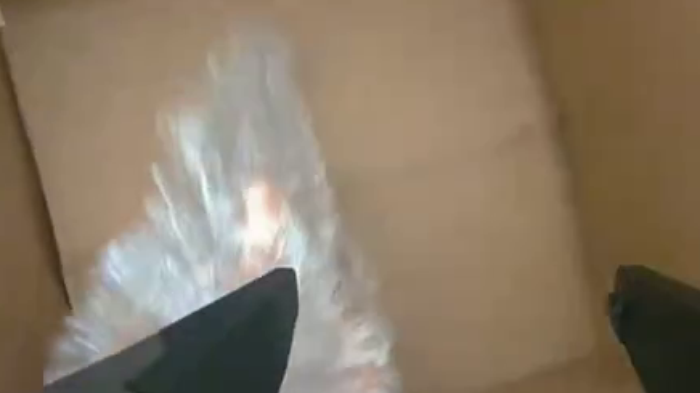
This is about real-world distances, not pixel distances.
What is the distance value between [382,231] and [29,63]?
0.666 feet

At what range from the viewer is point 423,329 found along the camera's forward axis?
0.279 m

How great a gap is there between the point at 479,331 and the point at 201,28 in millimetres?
224

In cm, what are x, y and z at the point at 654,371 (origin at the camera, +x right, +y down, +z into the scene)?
(5.4, 3.1, 8.7)

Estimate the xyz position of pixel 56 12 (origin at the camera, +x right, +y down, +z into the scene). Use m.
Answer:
(-0.153, -0.097, 0.288)

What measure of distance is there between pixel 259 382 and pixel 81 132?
236 mm

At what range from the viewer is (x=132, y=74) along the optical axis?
28.4cm

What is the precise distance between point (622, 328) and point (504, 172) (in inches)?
7.68

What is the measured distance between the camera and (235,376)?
7.8 cm

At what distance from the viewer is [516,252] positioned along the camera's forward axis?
11.20 inches

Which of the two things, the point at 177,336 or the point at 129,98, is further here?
the point at 129,98

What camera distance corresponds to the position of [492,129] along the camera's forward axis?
287 millimetres

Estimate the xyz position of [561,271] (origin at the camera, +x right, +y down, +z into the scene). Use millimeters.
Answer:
(120, 43, 285)

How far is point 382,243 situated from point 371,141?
0.180 feet

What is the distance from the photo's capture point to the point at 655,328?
0.086m

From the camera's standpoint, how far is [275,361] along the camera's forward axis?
0.094 metres

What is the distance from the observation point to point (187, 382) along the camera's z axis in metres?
0.066

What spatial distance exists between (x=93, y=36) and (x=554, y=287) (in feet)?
0.934

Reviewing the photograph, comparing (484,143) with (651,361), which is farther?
(484,143)

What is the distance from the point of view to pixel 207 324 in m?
0.078
